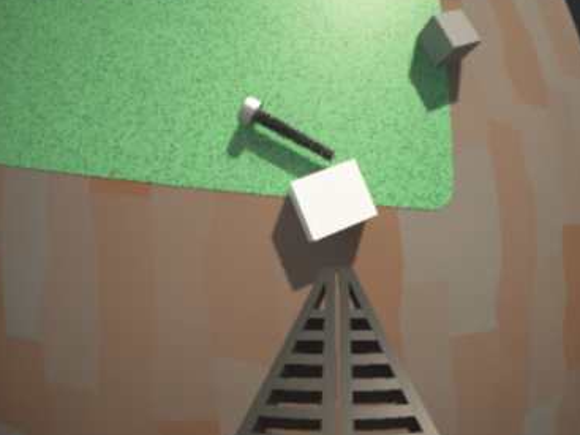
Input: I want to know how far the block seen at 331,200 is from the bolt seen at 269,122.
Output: Close to 51 mm.
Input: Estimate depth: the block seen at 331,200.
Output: The depth is 166 mm.
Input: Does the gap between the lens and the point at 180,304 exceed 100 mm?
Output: yep
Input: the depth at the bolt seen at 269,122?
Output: The depth is 175 mm.
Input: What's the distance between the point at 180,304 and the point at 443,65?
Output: 213 mm or so.
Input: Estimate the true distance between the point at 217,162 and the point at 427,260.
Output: Somewhere around 126 mm.
